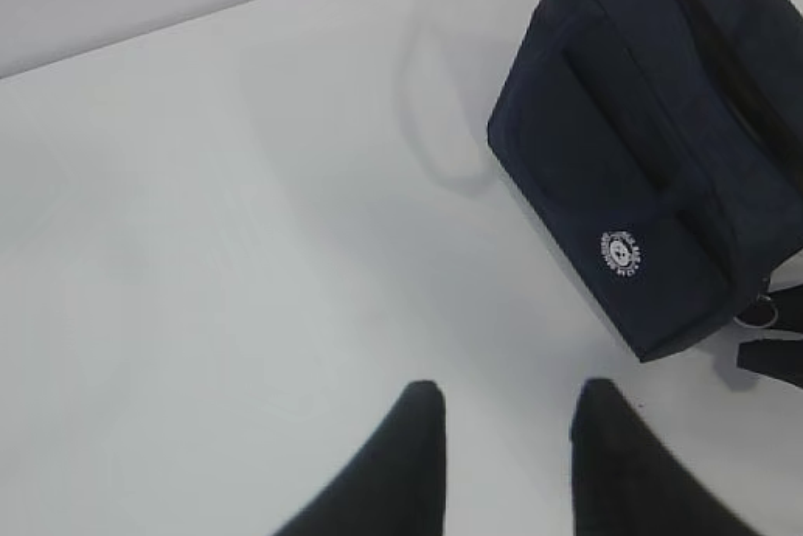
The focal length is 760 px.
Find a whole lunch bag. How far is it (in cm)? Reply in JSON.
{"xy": [681, 131], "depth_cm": 42.3}
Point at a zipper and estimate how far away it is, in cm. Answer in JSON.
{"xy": [750, 107], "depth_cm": 44.2}
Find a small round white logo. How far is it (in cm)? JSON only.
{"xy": [618, 250], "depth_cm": 49.6}
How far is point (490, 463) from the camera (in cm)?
51.7
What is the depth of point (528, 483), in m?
0.51
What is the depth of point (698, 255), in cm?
44.4
